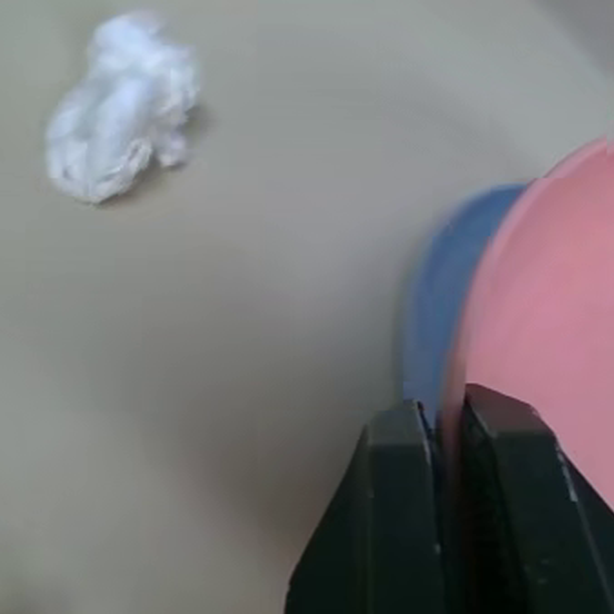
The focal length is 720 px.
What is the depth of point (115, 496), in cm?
16.0
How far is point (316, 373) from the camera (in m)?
0.203
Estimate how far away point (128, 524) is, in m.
0.159
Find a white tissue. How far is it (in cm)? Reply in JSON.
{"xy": [126, 113], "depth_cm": 19.4}
